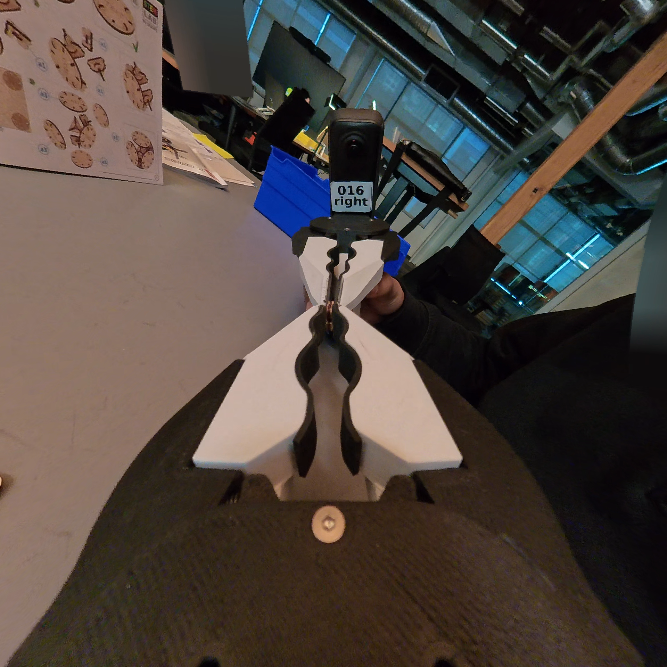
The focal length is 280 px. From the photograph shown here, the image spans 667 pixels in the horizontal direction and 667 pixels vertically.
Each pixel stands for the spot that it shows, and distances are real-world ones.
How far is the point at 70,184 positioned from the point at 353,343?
317 millimetres

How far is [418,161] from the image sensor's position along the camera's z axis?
149.6 centimetres

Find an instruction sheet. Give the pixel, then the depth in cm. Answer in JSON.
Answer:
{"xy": [83, 90], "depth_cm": 25.0}

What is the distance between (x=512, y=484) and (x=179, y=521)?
0.069 meters

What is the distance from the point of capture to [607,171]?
3.146 meters

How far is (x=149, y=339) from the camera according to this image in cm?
18.4

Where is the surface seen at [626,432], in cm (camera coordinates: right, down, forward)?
(21.5, 7.3, 20.6)

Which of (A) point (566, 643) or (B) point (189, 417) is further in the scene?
(B) point (189, 417)

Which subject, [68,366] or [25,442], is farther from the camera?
[68,366]

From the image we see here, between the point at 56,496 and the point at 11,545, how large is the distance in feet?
0.054

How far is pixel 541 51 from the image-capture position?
3.180m

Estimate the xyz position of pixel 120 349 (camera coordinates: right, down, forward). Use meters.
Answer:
(-0.127, 0.009, 0.167)

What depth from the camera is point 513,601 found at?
42 mm

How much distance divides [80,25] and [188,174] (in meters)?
0.202

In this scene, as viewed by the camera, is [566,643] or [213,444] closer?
[566,643]

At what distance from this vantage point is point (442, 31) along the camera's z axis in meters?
3.871

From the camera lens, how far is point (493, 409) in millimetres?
299

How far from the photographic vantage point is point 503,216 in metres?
2.468
